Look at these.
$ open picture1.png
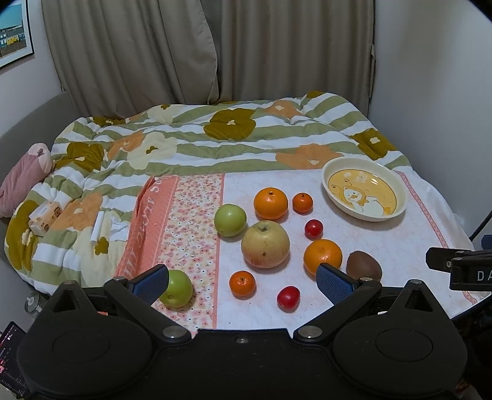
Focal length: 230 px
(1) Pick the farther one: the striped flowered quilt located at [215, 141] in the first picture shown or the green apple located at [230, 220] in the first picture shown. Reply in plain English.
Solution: Of the striped flowered quilt located at [215, 141] in the first picture shown and the green apple located at [230, 220] in the first picture shown, the more remote from the camera is the striped flowered quilt.
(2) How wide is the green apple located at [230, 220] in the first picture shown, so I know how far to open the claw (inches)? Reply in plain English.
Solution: To grasp the green apple located at [230, 220] in the first picture shown, the gripper must open about 2.1 inches.
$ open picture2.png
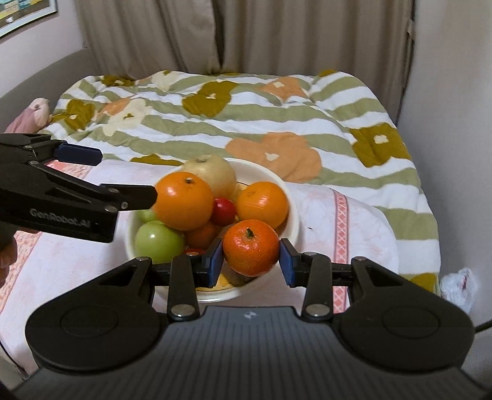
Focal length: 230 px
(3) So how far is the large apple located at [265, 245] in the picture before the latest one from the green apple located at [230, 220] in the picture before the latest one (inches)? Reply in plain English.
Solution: Going straight from the large apple located at [265, 245] in the picture before the latest one to the green apple located at [230, 220] in the picture before the latest one covers 3.3 inches.
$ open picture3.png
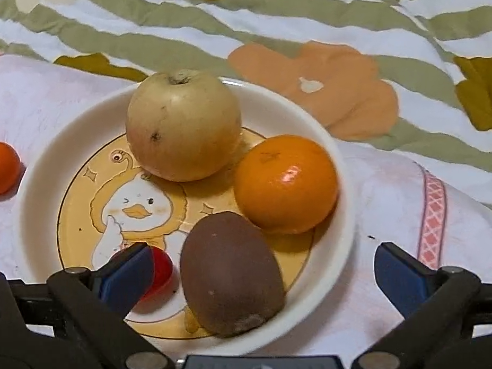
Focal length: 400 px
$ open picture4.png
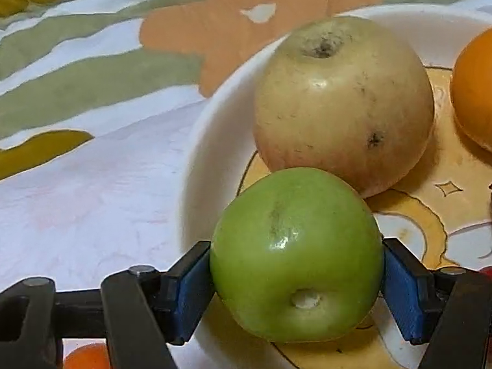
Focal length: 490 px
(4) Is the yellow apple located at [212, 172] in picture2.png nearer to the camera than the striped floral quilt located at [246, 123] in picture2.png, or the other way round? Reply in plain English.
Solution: In the depth comparison of the striped floral quilt located at [246, 123] in picture2.png and the yellow apple located at [212, 172] in picture2.png, the closer one is the yellow apple.
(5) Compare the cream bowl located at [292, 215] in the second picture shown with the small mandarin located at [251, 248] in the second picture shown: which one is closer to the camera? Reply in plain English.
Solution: Between the small mandarin located at [251, 248] in the second picture shown and the cream bowl located at [292, 215] in the second picture shown, the nearer to the camera turns out to be the small mandarin.
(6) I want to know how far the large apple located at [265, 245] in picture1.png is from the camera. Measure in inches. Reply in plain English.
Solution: Seen from the camera, the large apple located at [265, 245] in picture1.png lies at a depth of 12.5 inches.
